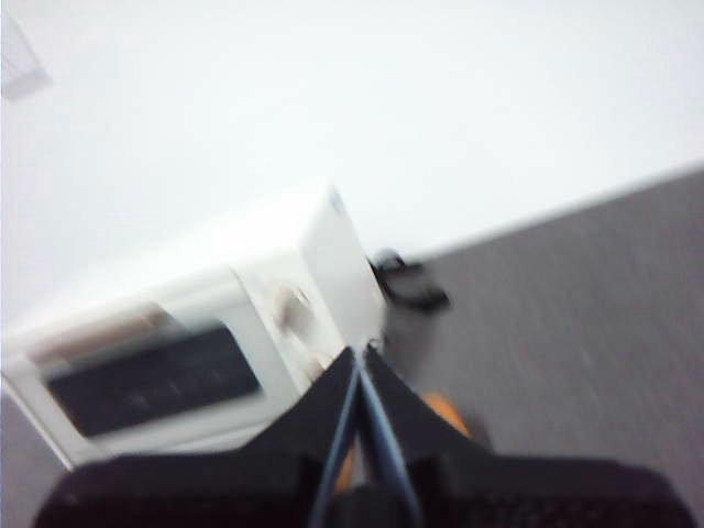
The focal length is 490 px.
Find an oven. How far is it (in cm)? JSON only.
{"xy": [199, 352], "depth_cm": 48.0}
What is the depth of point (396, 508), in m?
0.081
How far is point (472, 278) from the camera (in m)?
0.703
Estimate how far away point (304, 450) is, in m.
0.079
